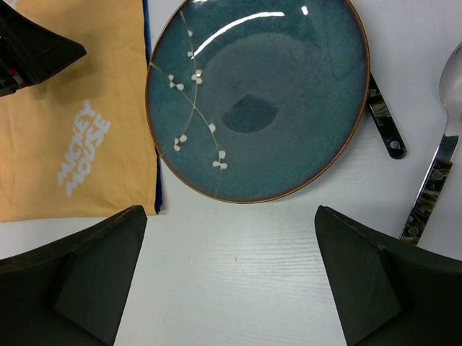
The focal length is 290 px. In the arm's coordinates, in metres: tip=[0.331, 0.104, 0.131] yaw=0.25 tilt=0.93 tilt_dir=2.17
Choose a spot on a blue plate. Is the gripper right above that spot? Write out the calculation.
Blue plate: at (257, 101)
Spot straight below the gripper: (280, 195)
Gap right in the image ≈ -0.028 m
Gap up in the image ≈ 0.088 m
Image right, in the arm's axes = (cos(yaw), sin(yaw)) = (cos(0.25), sin(0.25)) = (0.969, 0.247)
Image up, in the arm's axes = (-sin(yaw), cos(yaw)) = (-0.247, 0.969)
Move = gap right × image right + gap up × image up = -0.028 × (0.969, 0.247) + 0.088 × (-0.247, 0.969) = (-0.049, 0.078) m
Target = tip + move = (0.331, 0.104) + (-0.049, 0.078) = (0.282, 0.182) m
Length of the move = √((-0.049)² + 0.078²) = 0.092 m
Lined up (within 0.02 m)? 0.092 ≥ 0.02, so no
